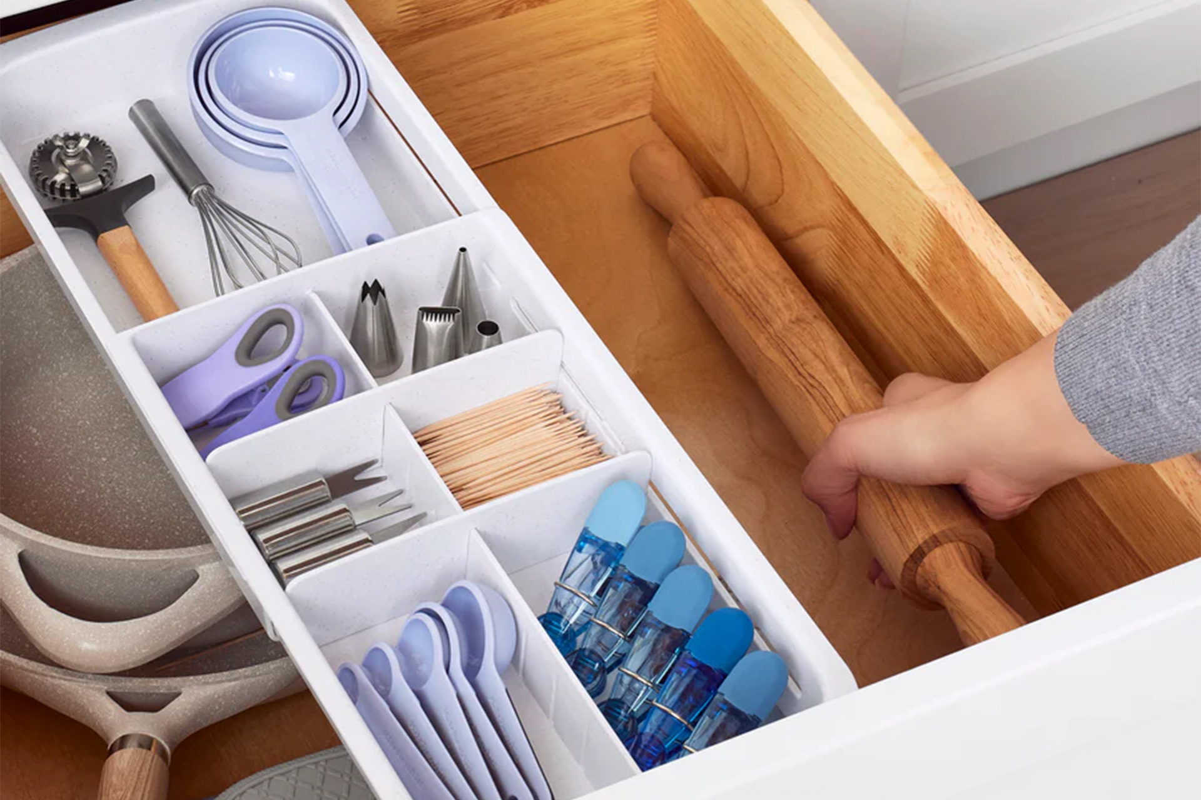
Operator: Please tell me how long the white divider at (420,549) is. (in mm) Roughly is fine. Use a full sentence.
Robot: From one end to the other, the white divider at (420,549) is roughly 151 mm.
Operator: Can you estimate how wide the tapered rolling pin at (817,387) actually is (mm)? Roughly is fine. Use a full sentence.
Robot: The breadth of the tapered rolling pin at (817,387) is about 47 mm.
